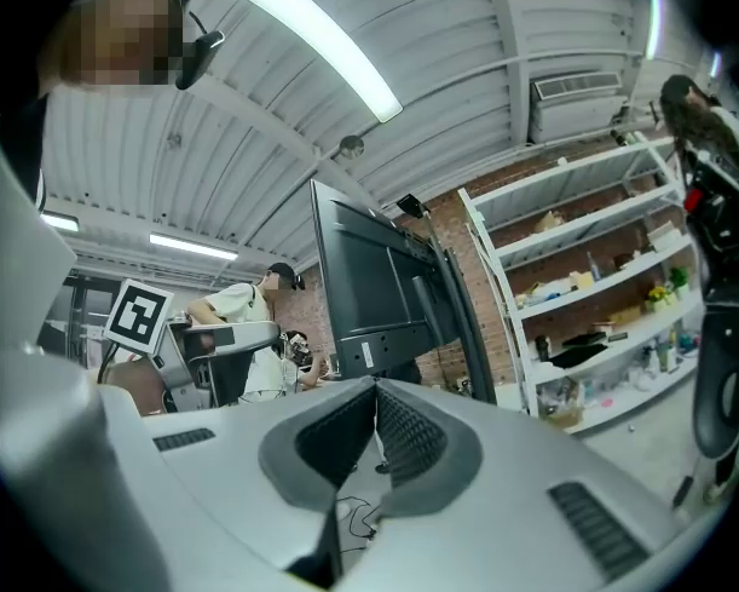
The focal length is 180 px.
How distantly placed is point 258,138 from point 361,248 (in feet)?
5.556

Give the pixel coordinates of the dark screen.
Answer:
(371, 282)

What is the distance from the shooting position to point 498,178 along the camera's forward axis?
152.2 centimetres

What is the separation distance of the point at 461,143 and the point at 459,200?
682 mm

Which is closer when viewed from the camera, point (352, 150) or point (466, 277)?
point (352, 150)

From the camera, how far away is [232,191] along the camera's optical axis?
163.0 cm

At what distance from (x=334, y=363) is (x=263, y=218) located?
6.602 feet

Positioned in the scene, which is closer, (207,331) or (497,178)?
(207,331)

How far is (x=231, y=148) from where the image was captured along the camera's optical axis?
1169mm

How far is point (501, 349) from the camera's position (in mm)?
1432

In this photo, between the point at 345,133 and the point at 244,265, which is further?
the point at 244,265

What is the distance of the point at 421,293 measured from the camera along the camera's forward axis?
735 mm

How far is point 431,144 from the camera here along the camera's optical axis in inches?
61.77

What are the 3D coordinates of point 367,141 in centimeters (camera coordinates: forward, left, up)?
(147.7, 3.3, 153.2)

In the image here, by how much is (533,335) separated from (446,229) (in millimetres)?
1373

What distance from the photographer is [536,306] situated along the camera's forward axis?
0.875 meters

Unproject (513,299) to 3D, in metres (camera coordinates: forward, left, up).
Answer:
(0.940, -0.880, -0.026)

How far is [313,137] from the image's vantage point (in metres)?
1.328
